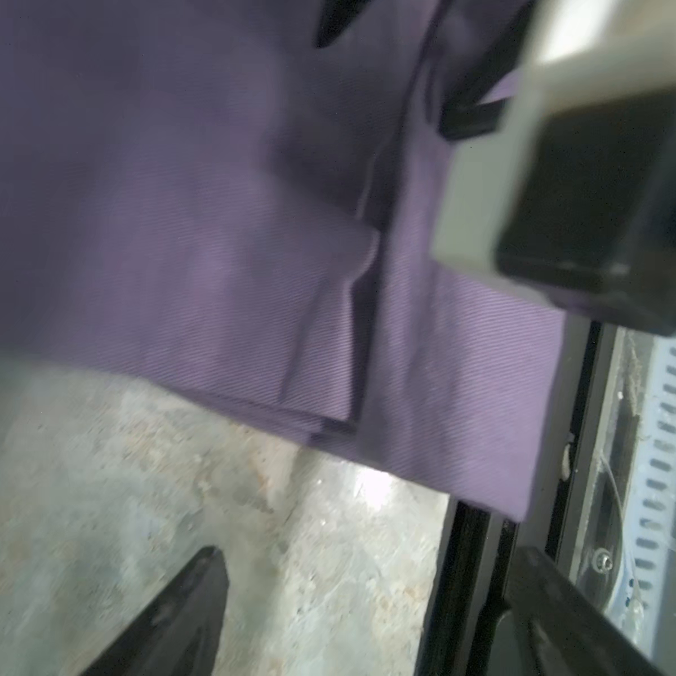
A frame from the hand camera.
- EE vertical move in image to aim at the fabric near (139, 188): Up
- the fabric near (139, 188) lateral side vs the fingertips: Left
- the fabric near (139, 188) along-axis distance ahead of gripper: 9.0 centimeters
